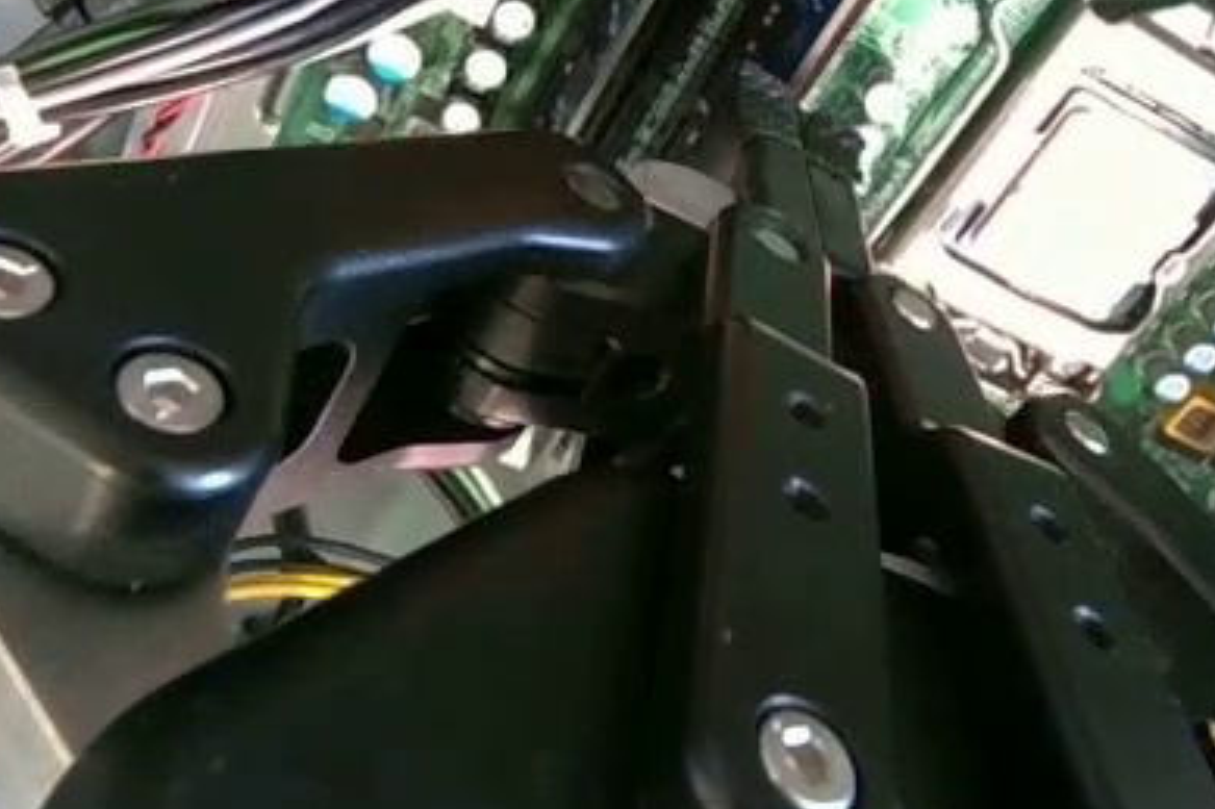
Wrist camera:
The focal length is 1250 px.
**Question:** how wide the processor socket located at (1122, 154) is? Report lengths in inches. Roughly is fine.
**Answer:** 2in

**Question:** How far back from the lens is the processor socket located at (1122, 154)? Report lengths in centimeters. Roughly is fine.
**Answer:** 19cm

